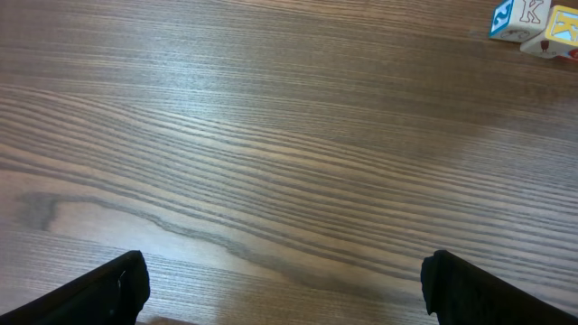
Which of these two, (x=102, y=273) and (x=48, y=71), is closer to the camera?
(x=102, y=273)

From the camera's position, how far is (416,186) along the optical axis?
0.943ft

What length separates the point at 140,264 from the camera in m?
0.094

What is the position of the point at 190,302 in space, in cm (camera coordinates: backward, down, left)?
(-30.7, 14.8, 10.5)

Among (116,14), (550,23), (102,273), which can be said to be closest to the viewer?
(102,273)

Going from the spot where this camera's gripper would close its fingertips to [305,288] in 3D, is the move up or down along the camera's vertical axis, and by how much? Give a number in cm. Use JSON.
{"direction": "down", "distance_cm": 9.4}

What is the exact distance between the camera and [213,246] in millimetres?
304

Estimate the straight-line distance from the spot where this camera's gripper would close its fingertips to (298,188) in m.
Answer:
0.201

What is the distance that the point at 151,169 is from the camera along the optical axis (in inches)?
12.09

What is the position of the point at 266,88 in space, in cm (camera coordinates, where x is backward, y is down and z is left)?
(-29.7, -7.5, 2.3)

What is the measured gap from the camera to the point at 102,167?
1.020 ft

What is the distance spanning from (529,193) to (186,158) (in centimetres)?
34.1

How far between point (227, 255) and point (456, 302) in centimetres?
25.4

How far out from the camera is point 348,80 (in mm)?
291

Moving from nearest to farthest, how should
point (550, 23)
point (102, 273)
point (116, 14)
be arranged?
point (102, 273)
point (550, 23)
point (116, 14)

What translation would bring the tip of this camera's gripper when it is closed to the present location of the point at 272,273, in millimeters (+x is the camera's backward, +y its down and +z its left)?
(-205, 79, 17)

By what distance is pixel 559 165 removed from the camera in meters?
0.277

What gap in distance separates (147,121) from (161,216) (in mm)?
101

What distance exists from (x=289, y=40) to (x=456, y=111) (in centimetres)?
17.9

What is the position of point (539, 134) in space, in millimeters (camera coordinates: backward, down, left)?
(-278, -28, -240)

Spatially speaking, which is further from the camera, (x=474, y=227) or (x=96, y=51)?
(x=96, y=51)

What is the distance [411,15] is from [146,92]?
27.9 centimetres

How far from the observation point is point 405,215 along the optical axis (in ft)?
0.948

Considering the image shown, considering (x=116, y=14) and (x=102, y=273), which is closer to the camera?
(x=102, y=273)

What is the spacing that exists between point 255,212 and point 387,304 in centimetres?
16.2

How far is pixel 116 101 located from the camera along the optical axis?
1.013ft

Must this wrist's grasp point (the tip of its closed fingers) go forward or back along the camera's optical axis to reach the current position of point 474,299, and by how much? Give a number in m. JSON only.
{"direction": "back", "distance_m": 0.021}
